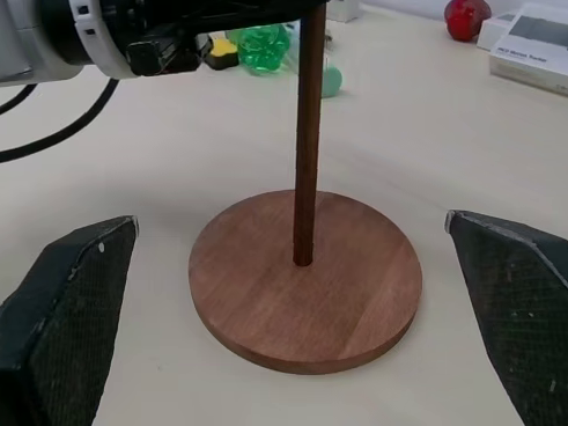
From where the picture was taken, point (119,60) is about 21 cm away.
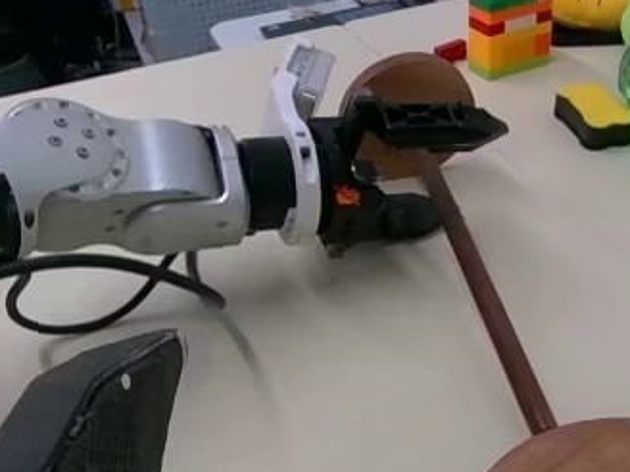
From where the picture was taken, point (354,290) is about 42 cm away.
